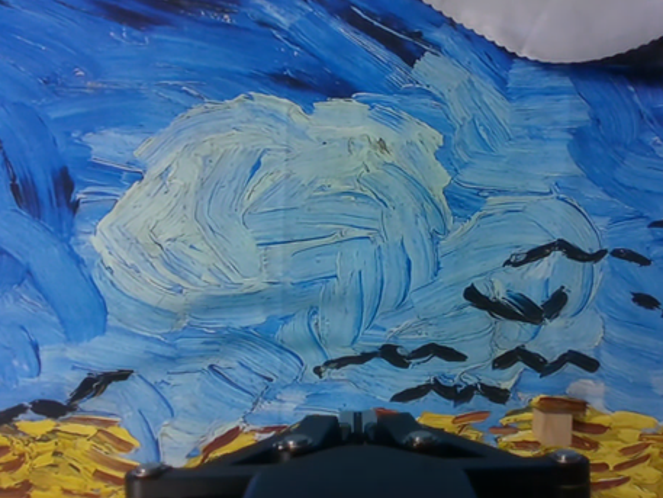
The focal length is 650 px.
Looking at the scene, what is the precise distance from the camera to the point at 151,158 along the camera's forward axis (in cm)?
42.1

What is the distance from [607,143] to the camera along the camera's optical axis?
44.1 cm

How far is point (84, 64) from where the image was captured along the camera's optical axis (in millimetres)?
419

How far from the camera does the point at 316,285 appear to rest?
0.426m

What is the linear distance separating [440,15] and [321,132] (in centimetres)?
11.4

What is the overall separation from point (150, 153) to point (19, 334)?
5.32 inches

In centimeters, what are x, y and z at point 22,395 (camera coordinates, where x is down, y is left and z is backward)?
(8.9, 18.6, -41.2)

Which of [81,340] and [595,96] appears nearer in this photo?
[81,340]

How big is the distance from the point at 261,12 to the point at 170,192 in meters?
0.131

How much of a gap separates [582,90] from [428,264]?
161 mm

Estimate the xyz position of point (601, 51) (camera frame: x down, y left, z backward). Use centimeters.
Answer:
(-13.3, -18.2, -43.3)

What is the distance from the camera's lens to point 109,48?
1.379 ft

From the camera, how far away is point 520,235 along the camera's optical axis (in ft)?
1.431

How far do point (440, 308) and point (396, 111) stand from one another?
134 millimetres

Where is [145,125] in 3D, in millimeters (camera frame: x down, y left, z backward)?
(-78, 117, -421)

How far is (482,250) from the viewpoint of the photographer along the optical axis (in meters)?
0.434

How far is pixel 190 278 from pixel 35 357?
0.103 metres

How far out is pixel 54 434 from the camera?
0.413 metres

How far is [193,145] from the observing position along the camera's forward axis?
0.423m
